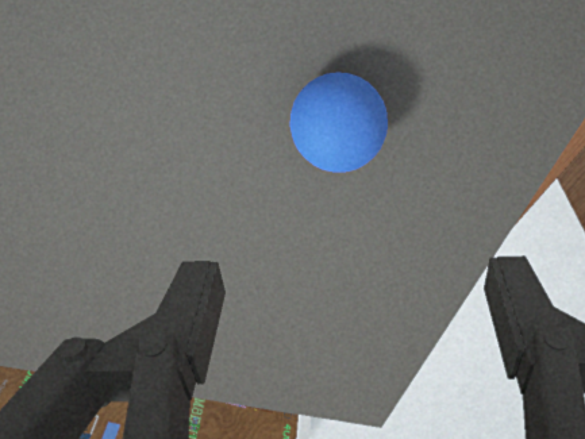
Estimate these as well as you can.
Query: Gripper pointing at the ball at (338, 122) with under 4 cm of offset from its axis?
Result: Nope.
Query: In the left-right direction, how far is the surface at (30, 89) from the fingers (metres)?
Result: For the surface at (30, 89): 0.196 m to the left.
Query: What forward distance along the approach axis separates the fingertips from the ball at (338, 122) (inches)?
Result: Close to 6.4 in.
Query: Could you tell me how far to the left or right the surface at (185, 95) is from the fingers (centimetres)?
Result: Should be 10.2 cm to the left.
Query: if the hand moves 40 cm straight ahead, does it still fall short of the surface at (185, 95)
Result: Nope.
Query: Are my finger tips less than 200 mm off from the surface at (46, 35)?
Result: Nope.
